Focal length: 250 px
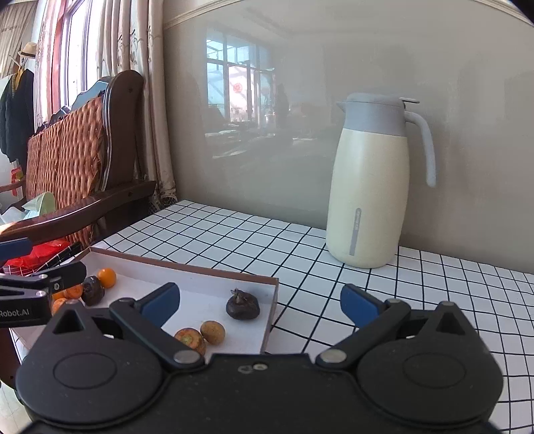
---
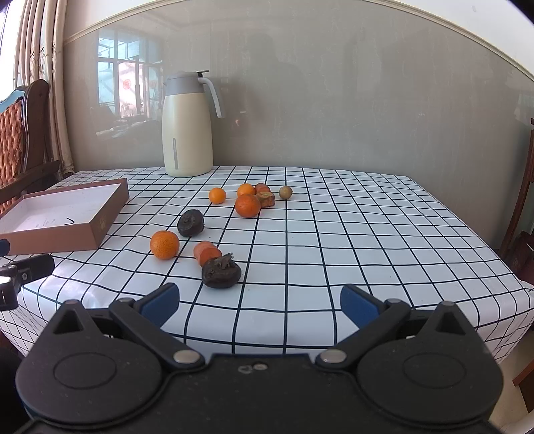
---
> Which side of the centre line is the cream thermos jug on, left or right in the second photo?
left
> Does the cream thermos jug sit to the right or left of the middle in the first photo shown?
right
